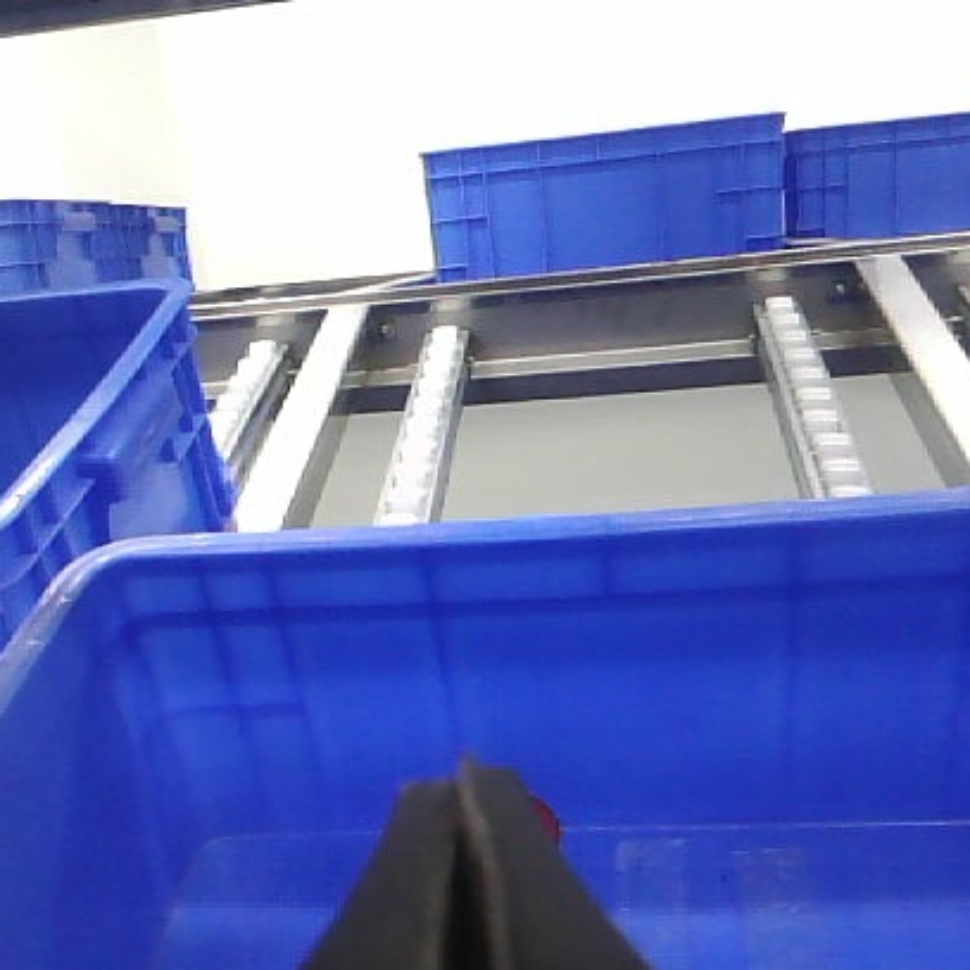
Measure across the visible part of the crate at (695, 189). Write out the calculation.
True size ≈ 39.0 cm
Edge pixels: (433, 220), (780, 180)
Apparent size = √((780 - 433)² + (220 - 180)²) = 349 px
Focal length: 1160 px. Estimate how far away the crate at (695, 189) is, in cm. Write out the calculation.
Distance = focal length · true size / apparent size = 1160 · 39.0 / 349 = 129.6 cm
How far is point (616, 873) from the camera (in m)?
0.491
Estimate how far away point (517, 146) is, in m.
1.311
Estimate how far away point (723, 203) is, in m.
1.313
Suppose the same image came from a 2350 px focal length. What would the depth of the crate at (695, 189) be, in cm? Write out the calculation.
Distance = focal length · true size / apparent size = 2350 · 39.0 / 349 = 262.6 cm
